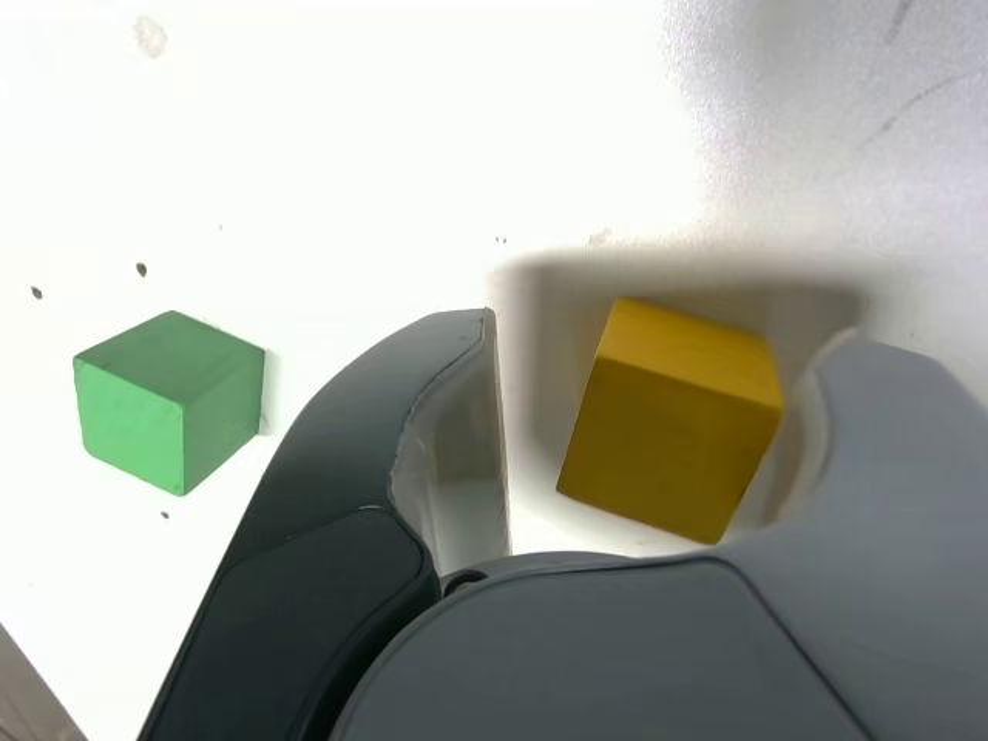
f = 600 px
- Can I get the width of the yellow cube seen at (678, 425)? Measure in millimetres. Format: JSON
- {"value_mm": 40}
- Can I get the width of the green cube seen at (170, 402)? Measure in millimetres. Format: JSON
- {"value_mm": 60}
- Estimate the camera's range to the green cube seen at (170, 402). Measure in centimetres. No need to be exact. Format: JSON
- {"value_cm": 18}
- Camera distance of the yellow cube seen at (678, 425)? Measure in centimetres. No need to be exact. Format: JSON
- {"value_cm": 13}
